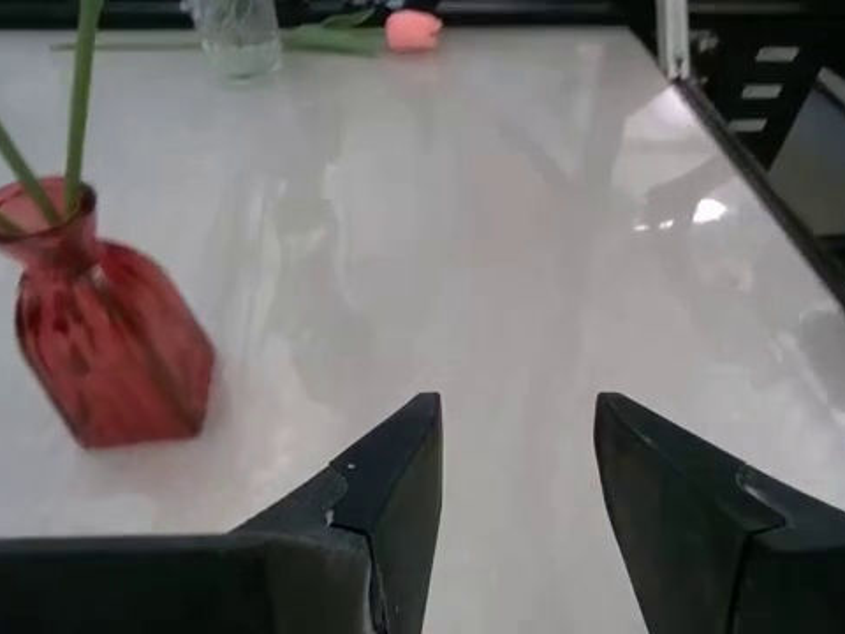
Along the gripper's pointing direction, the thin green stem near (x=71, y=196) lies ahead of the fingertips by 10.0 centimeters.
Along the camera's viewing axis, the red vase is 21.5 centimeters out.
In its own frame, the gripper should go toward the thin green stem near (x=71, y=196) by 14.6 centimeters to the left and 3.0 centimeters up.
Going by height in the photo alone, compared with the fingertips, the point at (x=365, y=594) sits lower.
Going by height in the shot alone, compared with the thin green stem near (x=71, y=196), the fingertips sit lower.
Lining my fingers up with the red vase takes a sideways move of 14.4 centimeters to the left.
